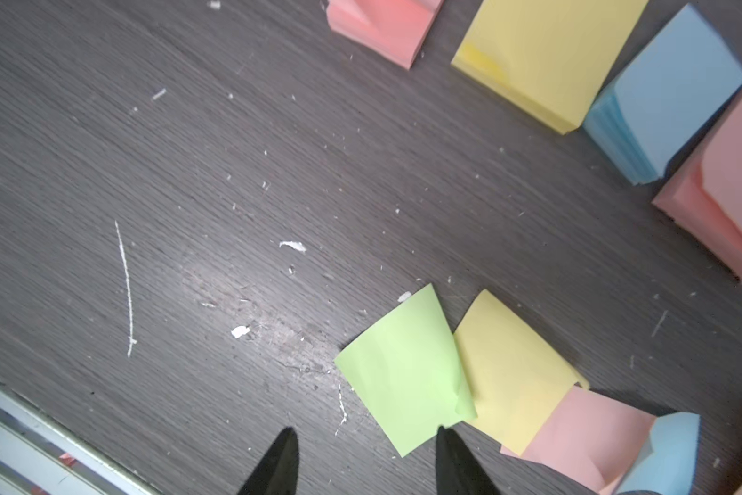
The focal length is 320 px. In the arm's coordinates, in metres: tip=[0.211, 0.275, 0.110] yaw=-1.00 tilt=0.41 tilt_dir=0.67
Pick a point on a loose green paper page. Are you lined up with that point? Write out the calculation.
Loose green paper page: pixel (403, 368)
Where the gripper would land: (382, 342)
Gap right in the picture ≈ 0.013 m
Gap up in the picture ≈ -0.015 m
Picture right, in the arm's axes = (cos(yaw), sin(yaw)) = (cos(-1.00), sin(-1.00)) = (0.540, -0.841)
Picture up, in the arm's axes = (-sin(yaw), cos(yaw)) = (0.841, 0.540)
Move = gap right × picture right + gap up × picture up = 0.013 × (0.540, -0.841) + (-0.015) × (0.841, 0.540) = (-0.006, -0.019) m
New position = tip + move = (0.211, 0.275) + (-0.006, -0.019) = (0.205, 0.256) m
Distance to move = √((-0.006)² + (-0.019)²) = 0.01992 m
Lined up (within 0.02 m)? 0.01992 < 0.02, so yes
